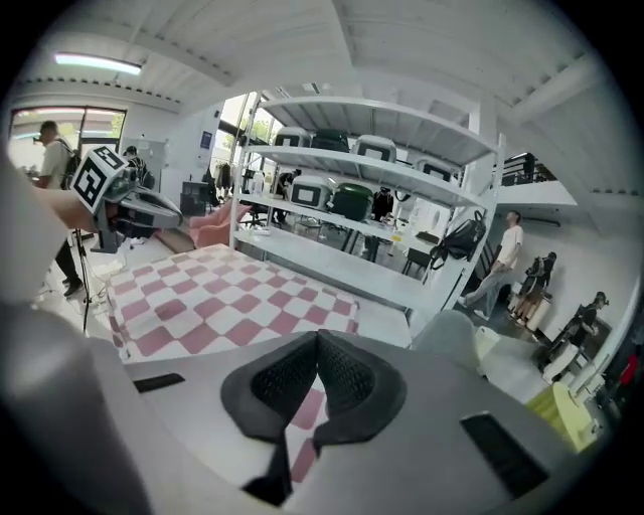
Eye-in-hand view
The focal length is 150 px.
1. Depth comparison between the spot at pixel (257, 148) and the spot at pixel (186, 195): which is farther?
spot at pixel (186, 195)
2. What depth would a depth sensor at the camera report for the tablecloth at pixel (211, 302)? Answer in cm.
40
